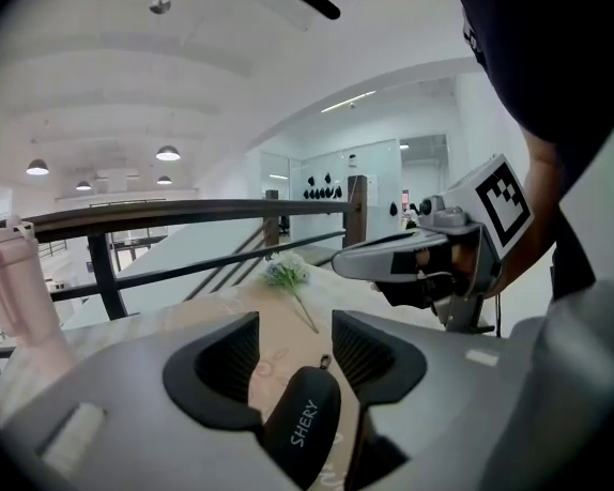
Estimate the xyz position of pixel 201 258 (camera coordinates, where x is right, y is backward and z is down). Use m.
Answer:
(-1.330, -1.812, 0.178)

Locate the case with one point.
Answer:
(303, 435)

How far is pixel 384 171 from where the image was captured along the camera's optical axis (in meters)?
2.904

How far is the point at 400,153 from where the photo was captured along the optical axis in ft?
8.706

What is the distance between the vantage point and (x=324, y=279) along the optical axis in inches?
21.53

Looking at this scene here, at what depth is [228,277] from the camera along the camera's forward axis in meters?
2.012

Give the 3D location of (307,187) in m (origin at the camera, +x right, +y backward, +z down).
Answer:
(0.021, -4.203, -1.573)

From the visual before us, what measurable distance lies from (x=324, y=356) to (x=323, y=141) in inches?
169.56

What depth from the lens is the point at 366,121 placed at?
2.752 m

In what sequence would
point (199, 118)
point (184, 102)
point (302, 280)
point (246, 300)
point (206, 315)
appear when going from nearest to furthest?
point (206, 315) < point (246, 300) < point (302, 280) < point (184, 102) < point (199, 118)

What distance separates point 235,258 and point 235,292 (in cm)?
20.5

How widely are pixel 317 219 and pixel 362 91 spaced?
3119mm

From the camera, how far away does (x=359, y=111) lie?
8.970ft

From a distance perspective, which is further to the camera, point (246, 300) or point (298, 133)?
point (298, 133)

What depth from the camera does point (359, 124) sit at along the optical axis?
286.0 cm

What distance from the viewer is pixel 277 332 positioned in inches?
12.20

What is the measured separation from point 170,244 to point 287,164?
348.4 cm

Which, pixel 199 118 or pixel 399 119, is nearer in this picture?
pixel 399 119
